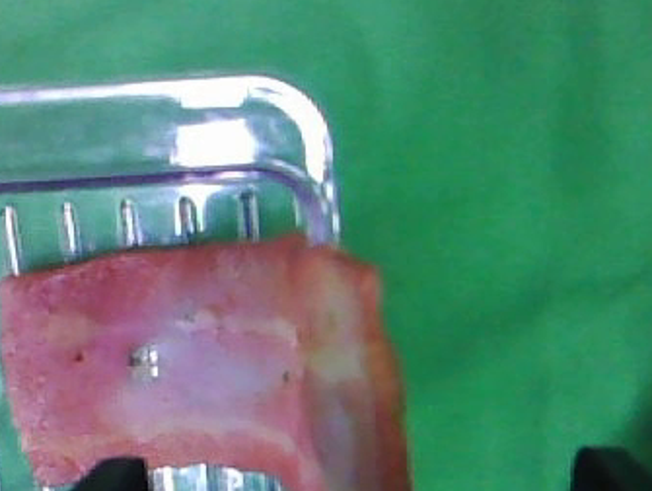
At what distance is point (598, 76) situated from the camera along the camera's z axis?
172 mm

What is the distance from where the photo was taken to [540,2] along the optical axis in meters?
0.170

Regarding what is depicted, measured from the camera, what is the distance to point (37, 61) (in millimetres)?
175

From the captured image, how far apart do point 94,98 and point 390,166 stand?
5.5 centimetres

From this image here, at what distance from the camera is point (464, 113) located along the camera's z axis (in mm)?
174

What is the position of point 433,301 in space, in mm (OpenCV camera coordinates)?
(20, 10, 180)

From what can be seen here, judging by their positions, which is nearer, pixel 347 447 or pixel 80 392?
pixel 347 447

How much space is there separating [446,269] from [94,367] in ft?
0.223

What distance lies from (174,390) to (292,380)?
26 millimetres

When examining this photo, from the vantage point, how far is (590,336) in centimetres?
18.0

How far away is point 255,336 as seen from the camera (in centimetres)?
17.4

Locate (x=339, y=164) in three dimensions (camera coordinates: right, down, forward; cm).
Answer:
(0.3, -1.5, 17.6)

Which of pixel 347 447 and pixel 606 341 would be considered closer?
pixel 347 447

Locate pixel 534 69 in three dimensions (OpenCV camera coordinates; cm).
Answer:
(3.7, -3.2, 17.2)

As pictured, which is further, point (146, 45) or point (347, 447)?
point (146, 45)

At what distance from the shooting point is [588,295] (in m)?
0.178

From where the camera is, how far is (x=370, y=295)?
4.11 inches

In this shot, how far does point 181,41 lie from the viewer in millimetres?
173

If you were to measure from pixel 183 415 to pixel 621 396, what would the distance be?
84 mm

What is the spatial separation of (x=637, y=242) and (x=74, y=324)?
10.5 centimetres

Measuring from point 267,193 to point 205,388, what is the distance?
38 mm
